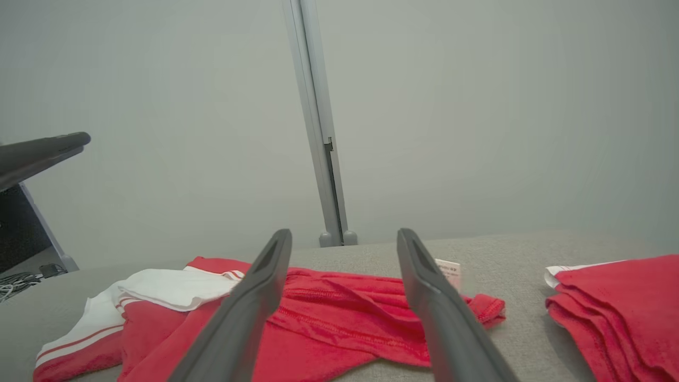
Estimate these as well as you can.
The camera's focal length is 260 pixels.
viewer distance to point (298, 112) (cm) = 62.9
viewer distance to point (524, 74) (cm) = 53.8
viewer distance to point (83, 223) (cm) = 83.0
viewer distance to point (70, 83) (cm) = 65.1
